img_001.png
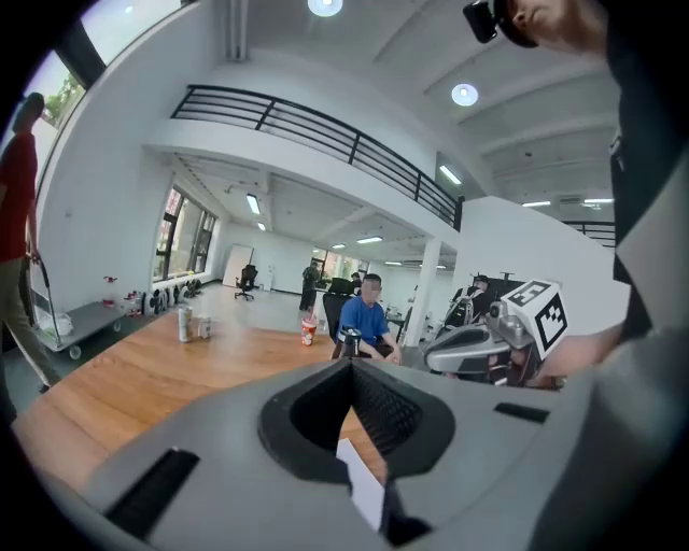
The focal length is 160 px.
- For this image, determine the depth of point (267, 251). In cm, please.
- approx. 546 cm
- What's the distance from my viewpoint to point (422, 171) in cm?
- approx. 296 cm
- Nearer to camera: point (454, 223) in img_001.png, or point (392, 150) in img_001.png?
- point (392, 150) in img_001.png
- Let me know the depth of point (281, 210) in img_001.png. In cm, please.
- approx. 414 cm
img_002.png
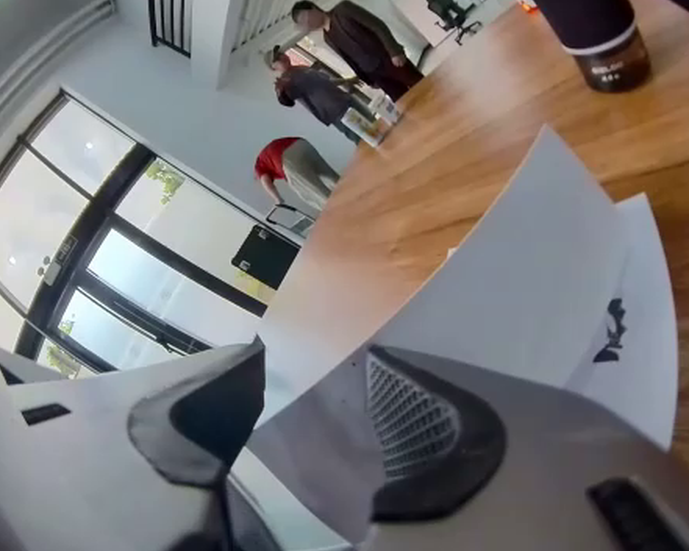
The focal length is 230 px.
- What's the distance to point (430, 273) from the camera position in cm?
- approx. 28 cm
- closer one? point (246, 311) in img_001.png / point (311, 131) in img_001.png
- point (311, 131) in img_001.png
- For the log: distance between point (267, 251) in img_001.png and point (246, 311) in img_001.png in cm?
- approx. 268 cm
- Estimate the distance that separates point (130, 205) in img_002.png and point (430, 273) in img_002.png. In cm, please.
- approx. 327 cm
